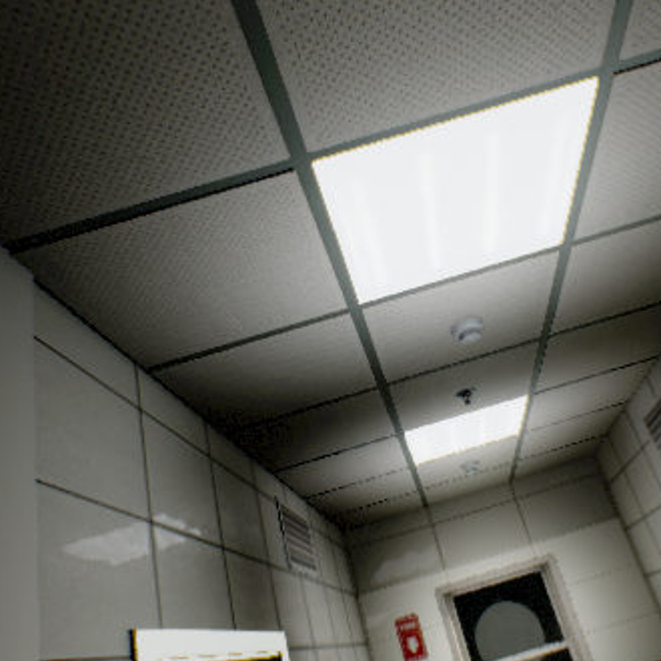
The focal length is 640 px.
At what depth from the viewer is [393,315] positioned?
3043 mm

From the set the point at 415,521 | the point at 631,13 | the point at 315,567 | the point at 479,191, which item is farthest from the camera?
the point at 415,521

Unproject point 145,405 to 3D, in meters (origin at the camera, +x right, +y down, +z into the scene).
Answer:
(-0.80, 0.33, 2.90)

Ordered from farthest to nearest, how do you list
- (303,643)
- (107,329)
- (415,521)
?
(415,521) → (303,643) → (107,329)

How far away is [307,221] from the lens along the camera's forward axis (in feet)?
7.49

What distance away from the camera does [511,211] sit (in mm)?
2496

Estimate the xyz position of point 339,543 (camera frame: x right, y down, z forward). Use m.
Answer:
(0.13, 2.28, 6.88)

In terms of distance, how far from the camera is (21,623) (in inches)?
65.0

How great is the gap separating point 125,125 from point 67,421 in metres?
1.02

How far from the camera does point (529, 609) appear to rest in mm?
6785

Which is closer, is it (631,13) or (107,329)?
(631,13)

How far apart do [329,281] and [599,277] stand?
1481 millimetres

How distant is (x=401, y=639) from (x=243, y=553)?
13.1 feet

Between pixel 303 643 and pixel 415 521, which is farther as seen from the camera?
pixel 415 521

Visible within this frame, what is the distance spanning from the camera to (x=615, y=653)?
629 centimetres

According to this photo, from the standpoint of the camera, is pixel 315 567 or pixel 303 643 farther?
pixel 315 567

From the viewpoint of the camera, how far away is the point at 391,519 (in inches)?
289

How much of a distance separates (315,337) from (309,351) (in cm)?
14

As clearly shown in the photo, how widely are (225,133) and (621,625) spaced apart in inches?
263

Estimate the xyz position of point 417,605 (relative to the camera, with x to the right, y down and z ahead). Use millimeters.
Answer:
(972, 2986, 6889)

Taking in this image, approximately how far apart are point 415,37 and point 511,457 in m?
5.16

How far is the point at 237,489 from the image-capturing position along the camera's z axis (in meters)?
3.86

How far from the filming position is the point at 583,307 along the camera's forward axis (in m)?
3.46
